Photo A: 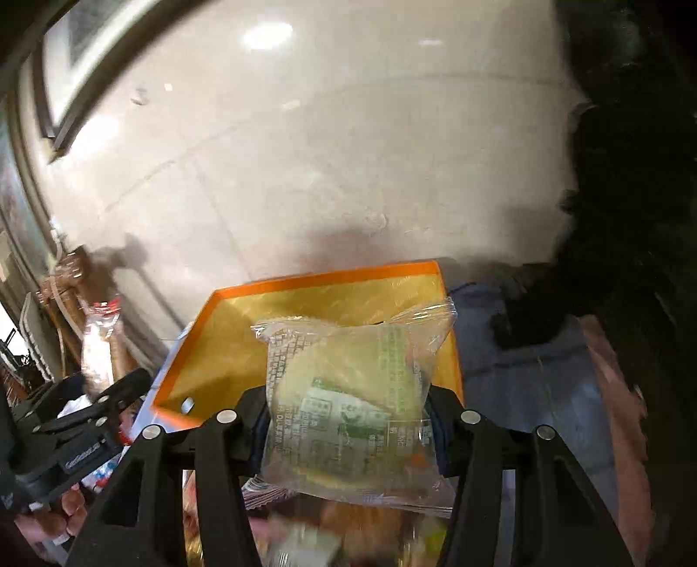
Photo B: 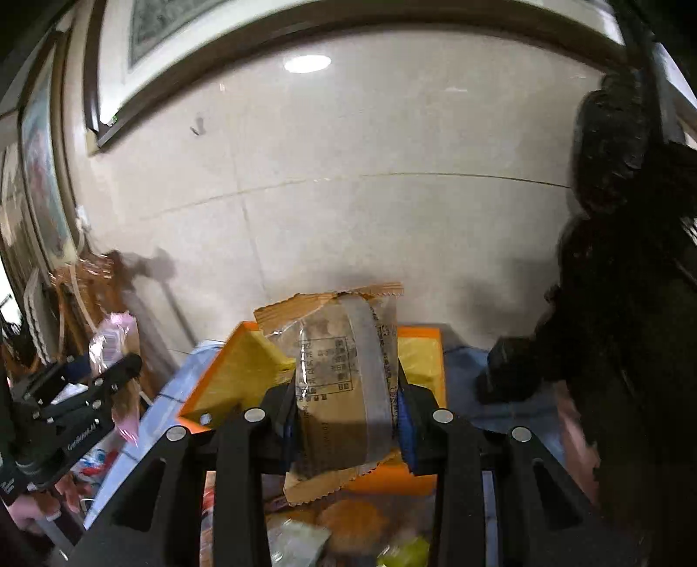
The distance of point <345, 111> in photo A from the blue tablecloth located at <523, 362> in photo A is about 38.4 centimeters.
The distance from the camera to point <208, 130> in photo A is 26.8 centimeters.
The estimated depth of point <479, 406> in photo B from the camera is 37.5 centimeters.
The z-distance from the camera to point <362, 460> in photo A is 7.4 centimeters.
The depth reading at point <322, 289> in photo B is 45.0 centimeters.
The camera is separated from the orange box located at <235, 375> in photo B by 41.1 centimeters.
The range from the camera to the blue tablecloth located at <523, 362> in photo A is 30.0 centimeters.
